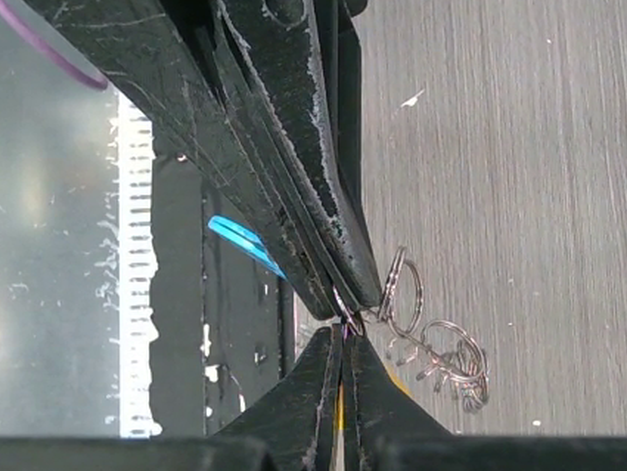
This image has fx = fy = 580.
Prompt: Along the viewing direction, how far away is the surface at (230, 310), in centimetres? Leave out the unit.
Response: 46.0

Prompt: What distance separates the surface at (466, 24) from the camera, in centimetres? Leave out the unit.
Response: 48.3

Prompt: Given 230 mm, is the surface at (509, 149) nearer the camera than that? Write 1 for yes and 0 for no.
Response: 0

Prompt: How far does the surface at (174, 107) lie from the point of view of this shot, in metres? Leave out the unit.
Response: 0.116

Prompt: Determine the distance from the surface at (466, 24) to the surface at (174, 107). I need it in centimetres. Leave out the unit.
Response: 42.6

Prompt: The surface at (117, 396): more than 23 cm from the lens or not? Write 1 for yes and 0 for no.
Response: 1

